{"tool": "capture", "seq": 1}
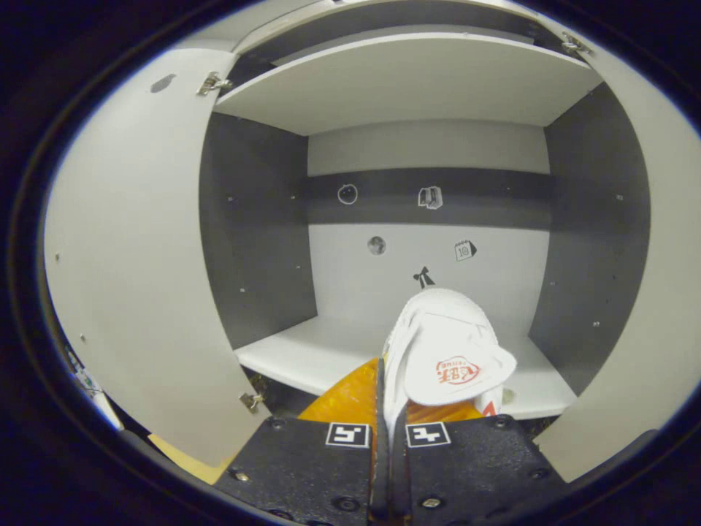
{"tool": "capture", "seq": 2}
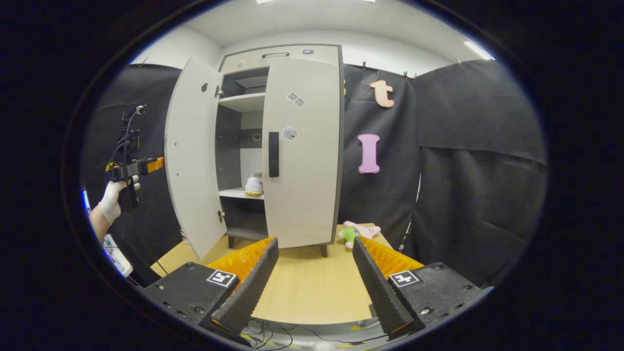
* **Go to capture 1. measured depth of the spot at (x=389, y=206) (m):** 0.423
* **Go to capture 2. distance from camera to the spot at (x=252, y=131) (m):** 0.766
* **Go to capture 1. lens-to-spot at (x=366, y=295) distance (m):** 0.492
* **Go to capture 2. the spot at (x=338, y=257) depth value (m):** 0.634
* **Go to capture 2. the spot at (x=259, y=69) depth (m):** 0.464
